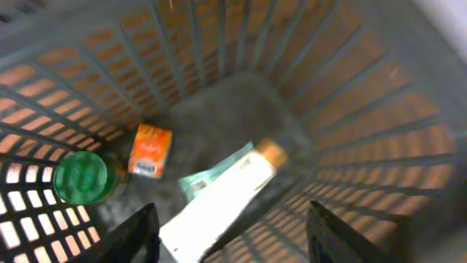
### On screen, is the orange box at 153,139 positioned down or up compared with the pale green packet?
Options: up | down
up

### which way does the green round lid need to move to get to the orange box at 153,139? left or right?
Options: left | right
right

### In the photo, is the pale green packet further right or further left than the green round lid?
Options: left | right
right

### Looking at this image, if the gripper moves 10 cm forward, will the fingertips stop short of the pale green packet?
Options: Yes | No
Yes

